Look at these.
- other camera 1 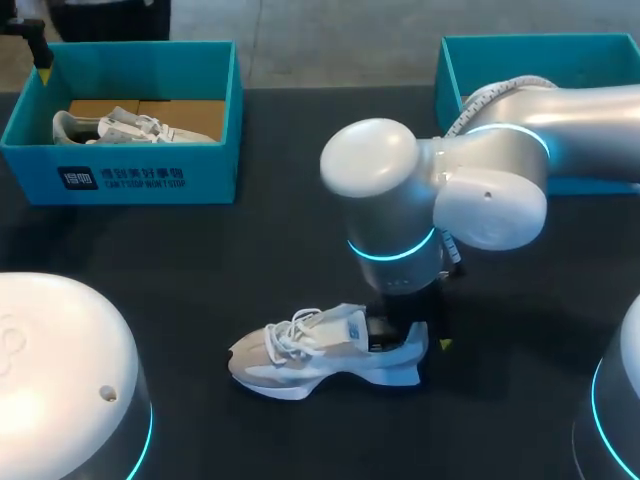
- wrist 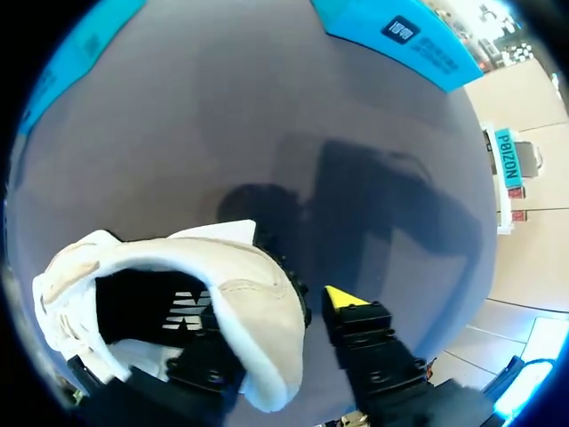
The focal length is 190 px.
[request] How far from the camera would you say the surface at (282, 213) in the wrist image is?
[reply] 15.9 cm
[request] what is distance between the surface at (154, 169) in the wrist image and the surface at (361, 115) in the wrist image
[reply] 22.5 cm
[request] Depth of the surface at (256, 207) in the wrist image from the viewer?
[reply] 15.3 cm
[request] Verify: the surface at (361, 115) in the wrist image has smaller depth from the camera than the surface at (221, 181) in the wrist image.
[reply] no
